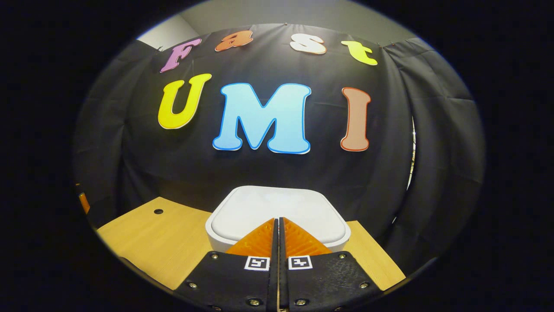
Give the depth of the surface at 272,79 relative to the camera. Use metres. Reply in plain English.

From the lens, the surface at 272,79 is about 0.450 m away.

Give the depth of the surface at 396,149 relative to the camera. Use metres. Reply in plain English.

From the lens, the surface at 396,149 is about 0.474 m away.

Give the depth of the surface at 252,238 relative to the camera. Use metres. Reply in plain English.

From the lens, the surface at 252,238 is about 0.102 m away.

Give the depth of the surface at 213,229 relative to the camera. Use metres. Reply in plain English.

From the lens, the surface at 213,229 is about 0.141 m away.

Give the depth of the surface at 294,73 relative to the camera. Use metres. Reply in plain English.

From the lens, the surface at 294,73 is about 0.447 m away.

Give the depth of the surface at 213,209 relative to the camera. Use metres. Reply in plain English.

From the lens, the surface at 213,209 is about 0.566 m away.

